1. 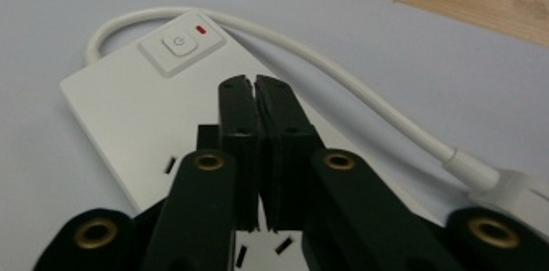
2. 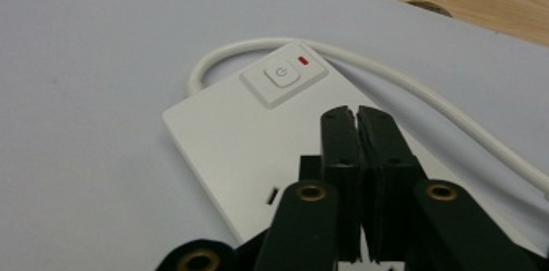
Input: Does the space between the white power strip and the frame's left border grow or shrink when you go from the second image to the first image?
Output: Shrink.
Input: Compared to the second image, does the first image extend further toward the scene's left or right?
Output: Right.
